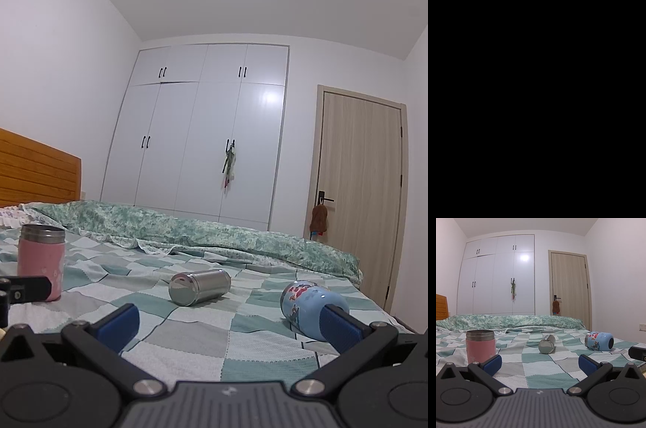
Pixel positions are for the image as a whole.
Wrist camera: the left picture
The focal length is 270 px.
[request] the depth at the spot at (238,75)? Tell me briefly.
[reply] 252 cm from the camera.
[request] I'd like the distance from the camera to the steel cup @ (200,286). Tell me briefly.
[reply] 50 cm from the camera.
[request] How far is the blue cup @ (307,314) from me, looking through this camera? Tell me briefly.
[reply] Depth: 37 cm.
[request] What's the distance to the spot at (177,58) from the camera position? Tell me briefly.
[reply] 272 cm, roughly.
[request] What's the depth of the spot at (256,110) in this frame? Tell me briefly.
[reply] About 244 cm.
[request] What depth would a depth sensor at the camera report for the spot at (311,98)? Tell me briefly.
[reply] Around 234 cm.
